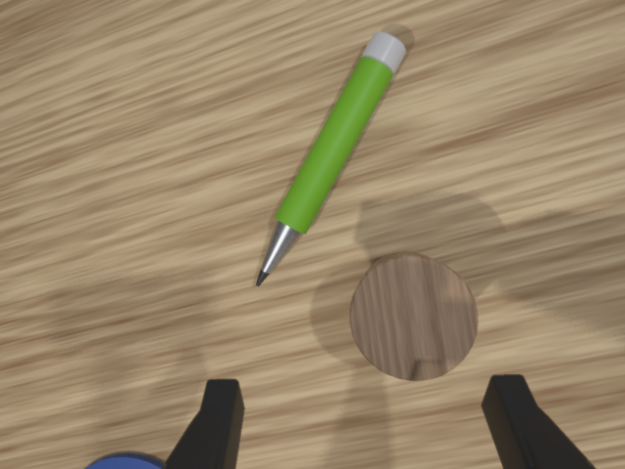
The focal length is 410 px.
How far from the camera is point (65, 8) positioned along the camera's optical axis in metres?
0.236

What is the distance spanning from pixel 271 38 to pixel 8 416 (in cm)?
26.1

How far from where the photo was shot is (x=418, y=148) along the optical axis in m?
0.200

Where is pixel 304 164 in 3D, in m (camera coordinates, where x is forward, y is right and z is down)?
(0.196, -0.004, -0.033)

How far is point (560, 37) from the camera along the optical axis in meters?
0.190

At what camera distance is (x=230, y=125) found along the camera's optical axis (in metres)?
0.217

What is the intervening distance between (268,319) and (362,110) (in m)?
0.113

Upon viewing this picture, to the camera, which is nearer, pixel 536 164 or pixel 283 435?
pixel 536 164

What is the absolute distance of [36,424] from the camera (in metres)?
0.237

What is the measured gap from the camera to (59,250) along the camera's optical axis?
0.771ft

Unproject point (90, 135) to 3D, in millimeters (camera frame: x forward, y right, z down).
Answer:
(232, -125, -56)

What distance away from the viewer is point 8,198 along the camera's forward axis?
241mm

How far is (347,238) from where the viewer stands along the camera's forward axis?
0.676ft

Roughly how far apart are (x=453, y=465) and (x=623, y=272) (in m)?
0.118

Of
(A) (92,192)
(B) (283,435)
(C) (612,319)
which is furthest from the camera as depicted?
(A) (92,192)

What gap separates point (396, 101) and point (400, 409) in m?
0.151

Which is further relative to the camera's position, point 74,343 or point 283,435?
point 74,343
